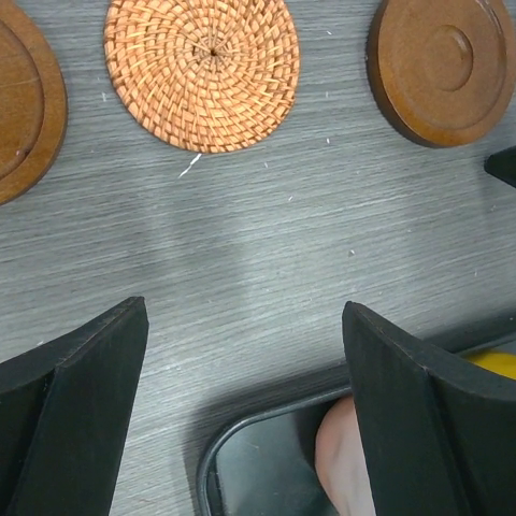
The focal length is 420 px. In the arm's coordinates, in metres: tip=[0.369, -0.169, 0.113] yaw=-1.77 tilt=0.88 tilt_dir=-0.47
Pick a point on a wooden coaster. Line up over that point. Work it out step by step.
Wooden coaster: pixel (441, 54)
Going straight down, the gripper lands at: (194, 281)
Offset right in the picture ≈ 0.155 m
Offset up in the picture ≈ 0.142 m
Picture right, in the arm's axes = (cos(yaw), sin(yaw)) = (cos(-1.77), sin(-1.77)) = (-0.198, -0.980)
Picture up, in the arm's axes = (-sin(yaw), cos(yaw)) = (0.980, -0.198)
Move = offset right · picture right + offset up · picture up = 0.155 · (-0.198, -0.980) + 0.142 · (0.980, -0.198) = (0.108, -0.180) m
Goal = tip + move = (0.369, -0.169) + (0.108, -0.180) = (0.477, -0.349) m
Distance to move = √(0.108² + (-0.180)²) = 0.210 m
Lined up before moving (within 0.02 m)? 0.210 ≥ 0.02, so no
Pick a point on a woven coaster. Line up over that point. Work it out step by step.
Woven coaster: pixel (204, 70)
Going straight down, the gripper lands at: (194, 281)
Offset right in the picture ≈ 0.003 m
Offset up in the picture ≈ 0.115 m
Picture right, in the arm's axes = (cos(yaw), sin(yaw)) = (cos(-1.77), sin(-1.77)) = (-0.198, -0.980)
Picture up, in the arm's axes = (-sin(yaw), cos(yaw)) = (0.980, -0.198)
Move = offset right · picture right + offset up · picture up = 0.003 · (-0.198, -0.980) + 0.115 · (0.980, -0.198) = (0.112, -0.026) m
Goal = tip + move = (0.369, -0.169) + (0.112, -0.026) = (0.481, -0.195) m
Distance to move = √(0.112² + (-0.026)²) = 0.115 m
Lined up before moving (within 0.02 m)? 0.115 ≥ 0.02, so no
